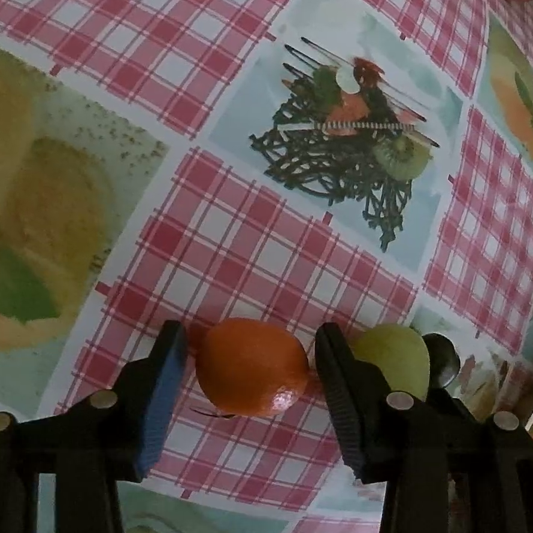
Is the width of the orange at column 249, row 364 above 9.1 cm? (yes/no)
No.

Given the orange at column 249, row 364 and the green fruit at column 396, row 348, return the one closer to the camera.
The orange.

